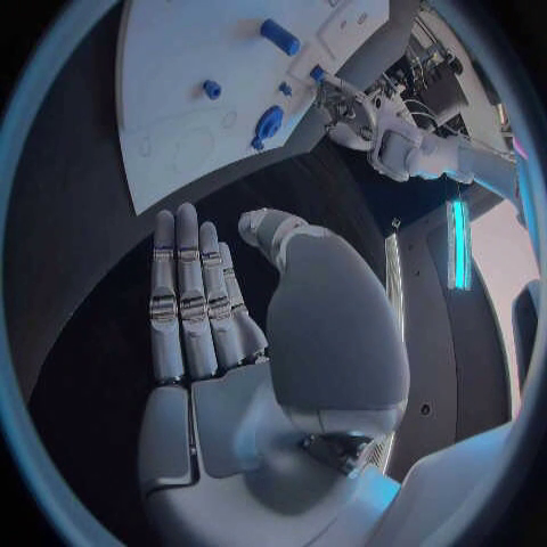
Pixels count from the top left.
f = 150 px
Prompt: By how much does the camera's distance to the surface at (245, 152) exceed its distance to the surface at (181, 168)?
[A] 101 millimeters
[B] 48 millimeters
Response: [A]

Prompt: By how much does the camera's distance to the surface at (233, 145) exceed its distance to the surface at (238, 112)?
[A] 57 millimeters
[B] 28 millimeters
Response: [A]

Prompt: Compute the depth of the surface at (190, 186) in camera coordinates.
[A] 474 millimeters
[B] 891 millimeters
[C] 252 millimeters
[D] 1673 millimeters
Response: [C]

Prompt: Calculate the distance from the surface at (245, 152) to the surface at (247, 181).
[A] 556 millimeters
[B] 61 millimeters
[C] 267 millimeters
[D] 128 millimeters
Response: [D]

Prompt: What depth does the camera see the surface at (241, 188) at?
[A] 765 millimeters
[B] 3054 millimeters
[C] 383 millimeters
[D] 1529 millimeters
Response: [C]

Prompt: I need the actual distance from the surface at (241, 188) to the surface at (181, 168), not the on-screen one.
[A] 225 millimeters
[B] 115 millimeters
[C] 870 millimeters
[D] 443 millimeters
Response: [A]

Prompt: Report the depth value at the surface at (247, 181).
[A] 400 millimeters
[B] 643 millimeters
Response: [A]

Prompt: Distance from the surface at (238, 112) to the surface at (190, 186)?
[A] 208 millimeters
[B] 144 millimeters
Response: [B]

